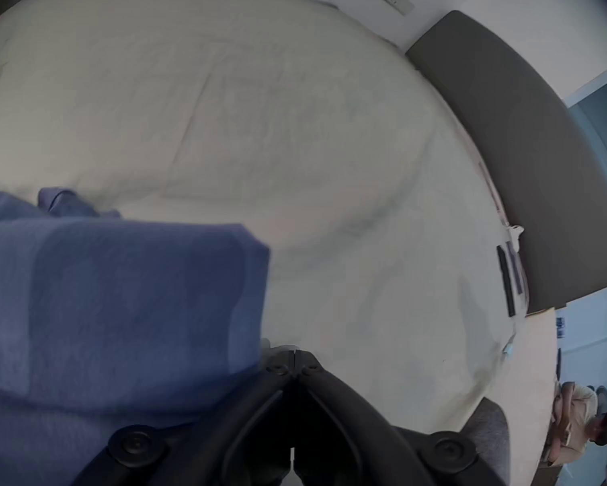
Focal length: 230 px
<question>Less than 43 centimeters from the camera: is that where pixel (464, 125) is?</question>
<answer>No</answer>
<question>Am I right that pixel (318, 56) is closer to the camera than pixel (444, 110), or not?</question>
<answer>Yes</answer>
<question>How far is pixel (377, 68) from where the picture was taken? I need it in centimeters.</question>
<answer>34.2 centimeters</answer>
<question>Is the separation between pixel (462, 156) and the camera under 28 centimeters?</question>
<answer>No</answer>
<question>Estimate the true distance between pixel (318, 56) and pixel (478, 158). I need it in centimeters.</question>
<answer>76.9 centimeters</answer>
<question>Pixel (478, 158) is how far from the camera? I need it in centimeters.</question>
<answer>66.0 centimeters</answer>
